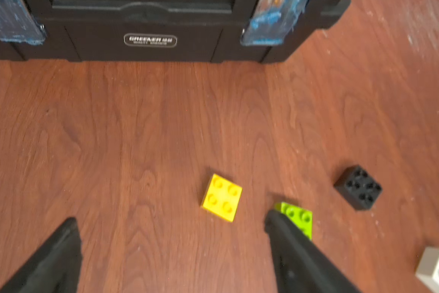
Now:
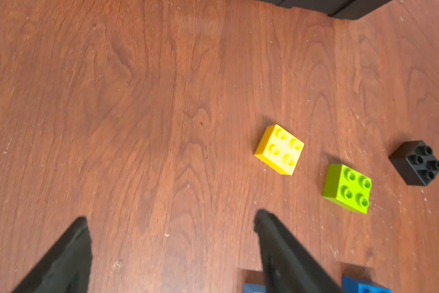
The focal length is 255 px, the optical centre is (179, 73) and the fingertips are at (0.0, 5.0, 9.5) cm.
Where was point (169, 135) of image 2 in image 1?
[118, 201]
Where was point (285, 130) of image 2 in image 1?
[223, 178]
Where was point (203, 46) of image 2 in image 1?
[145, 111]
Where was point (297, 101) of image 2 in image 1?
[237, 147]
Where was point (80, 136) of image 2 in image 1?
[35, 217]
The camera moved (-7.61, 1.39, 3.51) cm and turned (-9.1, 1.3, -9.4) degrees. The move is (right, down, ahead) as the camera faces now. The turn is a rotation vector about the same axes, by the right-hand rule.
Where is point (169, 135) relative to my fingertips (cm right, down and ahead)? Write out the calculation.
Same point in image 1: (118, 201)
Lens distortion: small
With the camera's turn undone = (118, 201) rotated by (9.1, -1.3, 9.4) degrees = (100, 143)
Parallax in x = 100 - 169 = -69 px
Pixels from centre = 100 - 179 = -79 px
Depth = (focal length * move right - pixels from centre * move ahead) / parallax = (255 * (-7.61) - (-79) * 3.51) / (-69) = (-1940.55 - (-277.29)) / (-69) = -1663.26 / (-69) = 24.1 cm
Right of the camera ~ -0.9 cm
Down from the camera ~ 5.5 cm
From the fingertips = (right, down, depth) - fingertips = (-0.9, 5.5, 24.1) - (0.0, 5.0, 9.5) = (-0.9, 0.5, 14.6) cm
Between the fingers? no
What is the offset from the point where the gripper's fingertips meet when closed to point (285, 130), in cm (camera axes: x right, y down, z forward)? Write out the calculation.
Same point in image 1: (223, 178)
Lens distortion: small
With the camera's turn undone = (223, 178) rotated by (9.1, -1.3, 9.4) degrees = (201, 138)
Parallax in x = 201 - 285 = -84 px
Pixels from centre = 201 - 179 = 22 px
Depth = (focal length * move right - pixels from centre * move ahead) / parallax = (255 * (-7.61) - 22 * 3.51) / (-84) = (-1940.55 - 77.22) / (-84) = -2017.77 / (-84) = 24.0 cm
Right of the camera ~ 10.0 cm
Down from the camera ~ 5.0 cm
From the fingertips = (right, down, depth) - fingertips = (10.0, 5.0, 24.0) - (0.0, 5.0, 9.5) = (10.0, 0.0, 14.5) cm
Between the fingers? no
